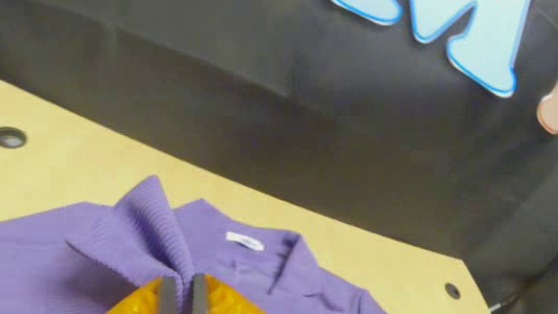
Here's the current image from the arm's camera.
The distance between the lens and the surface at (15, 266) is 19.8 centimetres.
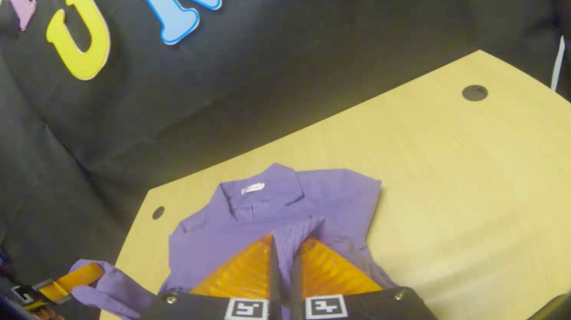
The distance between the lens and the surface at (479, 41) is 36.0 centimetres.
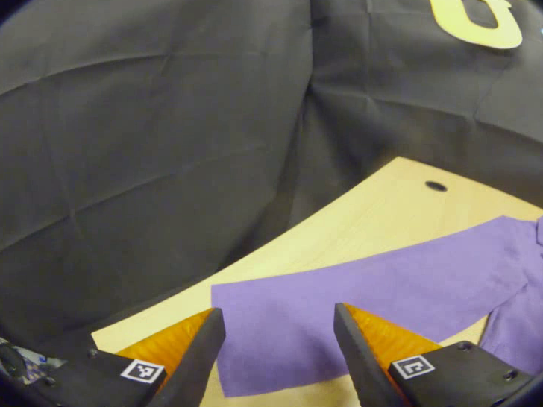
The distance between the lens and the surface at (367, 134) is 81.1 centimetres.
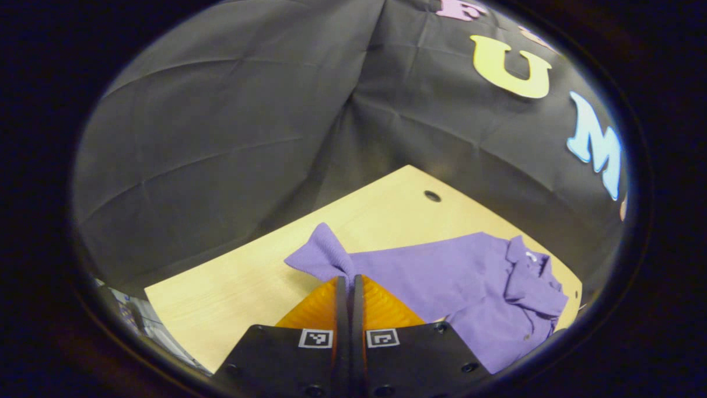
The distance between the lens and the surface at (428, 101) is 62.4 centimetres.
